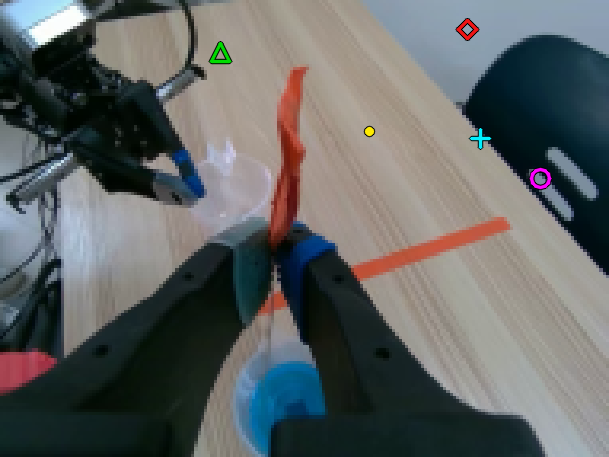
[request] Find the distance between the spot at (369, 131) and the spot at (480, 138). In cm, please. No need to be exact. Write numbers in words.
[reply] Seventeen centimetres
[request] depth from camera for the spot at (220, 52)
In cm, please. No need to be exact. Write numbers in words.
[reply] Sixty-seven centimetres
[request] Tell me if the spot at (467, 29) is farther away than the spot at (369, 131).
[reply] Yes
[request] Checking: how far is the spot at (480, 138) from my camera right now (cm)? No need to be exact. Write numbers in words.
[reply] Fifty-six centimetres
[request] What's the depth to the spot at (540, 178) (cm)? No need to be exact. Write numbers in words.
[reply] Sixty-three centimetres
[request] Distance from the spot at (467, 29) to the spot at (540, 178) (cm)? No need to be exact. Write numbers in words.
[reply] Forty-nine centimetres
